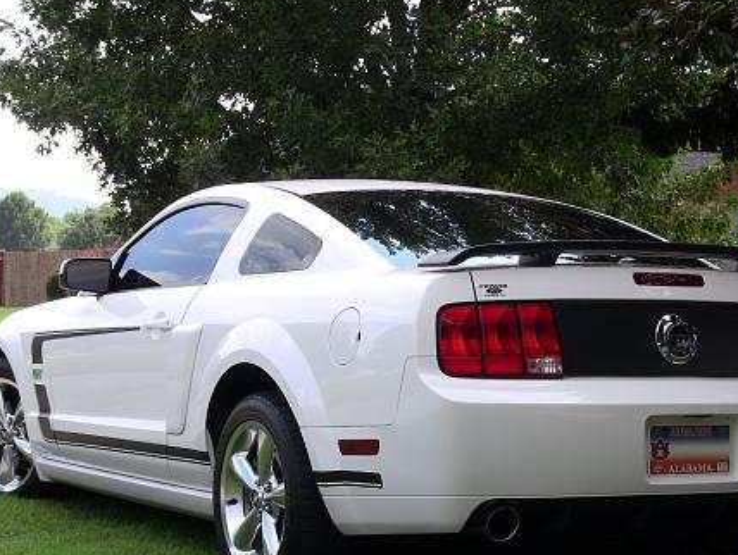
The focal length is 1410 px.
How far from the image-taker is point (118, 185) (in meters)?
12.4

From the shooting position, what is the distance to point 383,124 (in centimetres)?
1090

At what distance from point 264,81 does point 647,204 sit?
32.1 feet

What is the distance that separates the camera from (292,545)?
4908mm

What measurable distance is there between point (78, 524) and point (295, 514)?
2.08 meters

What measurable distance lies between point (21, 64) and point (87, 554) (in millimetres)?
7309

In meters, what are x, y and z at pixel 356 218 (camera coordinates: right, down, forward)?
(-0.05, -0.22, 5.29)

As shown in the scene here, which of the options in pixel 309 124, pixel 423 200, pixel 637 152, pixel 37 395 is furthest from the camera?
pixel 637 152

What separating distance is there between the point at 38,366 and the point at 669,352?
11.8 ft

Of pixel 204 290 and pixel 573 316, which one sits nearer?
pixel 573 316

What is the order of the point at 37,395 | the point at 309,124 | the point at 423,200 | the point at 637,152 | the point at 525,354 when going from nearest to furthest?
the point at 525,354, the point at 423,200, the point at 37,395, the point at 309,124, the point at 637,152

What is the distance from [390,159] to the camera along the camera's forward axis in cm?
1008

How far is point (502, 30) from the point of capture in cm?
1123

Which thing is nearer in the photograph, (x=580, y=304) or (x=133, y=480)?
(x=580, y=304)

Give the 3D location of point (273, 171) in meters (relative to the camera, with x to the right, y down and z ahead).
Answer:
(-0.75, -0.83, 11.07)

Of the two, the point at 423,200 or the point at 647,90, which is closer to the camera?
the point at 423,200

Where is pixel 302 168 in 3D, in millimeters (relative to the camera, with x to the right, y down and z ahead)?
(-493, -814, 10526)

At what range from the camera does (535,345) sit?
14.7ft

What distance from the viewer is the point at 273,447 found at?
512 cm

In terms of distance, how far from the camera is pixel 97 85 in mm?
10825

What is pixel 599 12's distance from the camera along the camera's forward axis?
34.5 feet

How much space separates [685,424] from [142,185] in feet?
26.7

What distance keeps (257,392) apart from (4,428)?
8.83ft
